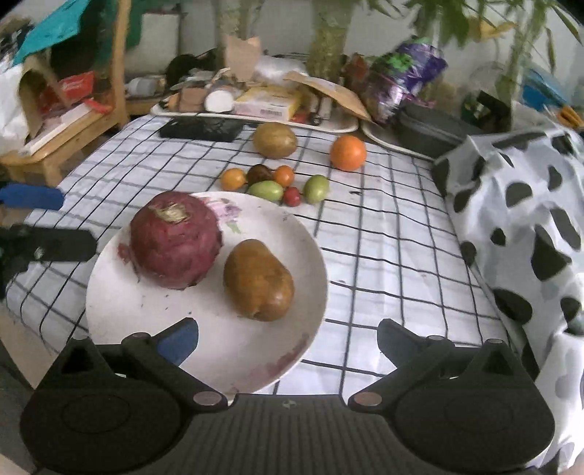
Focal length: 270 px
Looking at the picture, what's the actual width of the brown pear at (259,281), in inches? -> ~2.5 inches
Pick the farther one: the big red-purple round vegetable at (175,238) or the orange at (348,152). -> the orange
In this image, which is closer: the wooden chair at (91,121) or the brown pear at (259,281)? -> the brown pear
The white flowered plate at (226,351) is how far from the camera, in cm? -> ~19.3 centimetres
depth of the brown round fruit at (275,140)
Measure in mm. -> ~345 millimetres
